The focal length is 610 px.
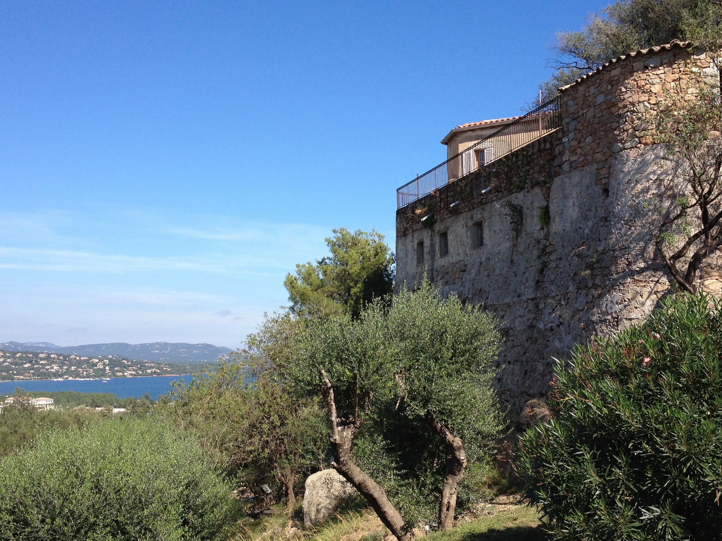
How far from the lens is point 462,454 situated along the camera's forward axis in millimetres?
12589

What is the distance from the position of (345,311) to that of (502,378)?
15613mm

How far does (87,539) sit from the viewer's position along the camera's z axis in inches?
544

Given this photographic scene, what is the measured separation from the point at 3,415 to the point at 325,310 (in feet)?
69.4

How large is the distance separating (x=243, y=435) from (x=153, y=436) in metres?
5.74

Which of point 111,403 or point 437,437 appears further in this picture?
point 111,403

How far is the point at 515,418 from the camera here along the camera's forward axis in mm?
17533

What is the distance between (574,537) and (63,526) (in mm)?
11769

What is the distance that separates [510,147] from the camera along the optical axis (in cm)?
2056

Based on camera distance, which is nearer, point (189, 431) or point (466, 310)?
point (466, 310)

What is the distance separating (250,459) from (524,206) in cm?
1562

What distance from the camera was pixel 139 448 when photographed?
17.5m

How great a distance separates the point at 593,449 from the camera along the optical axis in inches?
273

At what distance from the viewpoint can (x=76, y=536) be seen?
1392 centimetres

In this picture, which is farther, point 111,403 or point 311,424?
point 111,403

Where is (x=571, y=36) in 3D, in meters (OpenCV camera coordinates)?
(9.17, -10.21, 26.40)

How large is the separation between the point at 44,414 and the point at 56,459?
24121 mm

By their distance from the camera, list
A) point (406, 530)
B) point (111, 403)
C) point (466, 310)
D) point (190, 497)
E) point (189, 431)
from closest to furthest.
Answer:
point (406, 530) → point (466, 310) → point (190, 497) → point (189, 431) → point (111, 403)

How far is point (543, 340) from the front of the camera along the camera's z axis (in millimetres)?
16580

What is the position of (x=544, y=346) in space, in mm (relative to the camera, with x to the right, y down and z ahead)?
(4979, 2077, 16518)

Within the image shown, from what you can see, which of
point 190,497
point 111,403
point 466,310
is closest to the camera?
point 466,310

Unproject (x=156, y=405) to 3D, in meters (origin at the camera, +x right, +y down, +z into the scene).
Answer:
(-10.86, 7.19, 32.38)

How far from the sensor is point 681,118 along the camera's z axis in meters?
13.2
